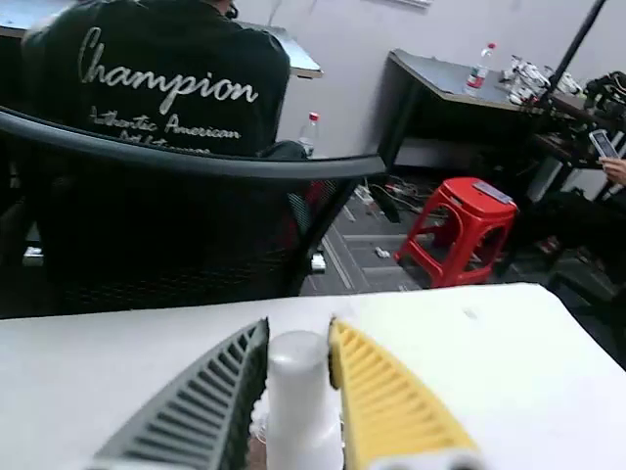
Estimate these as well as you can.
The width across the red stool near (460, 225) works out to 0.4m.
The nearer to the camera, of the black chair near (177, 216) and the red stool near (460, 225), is the black chair.
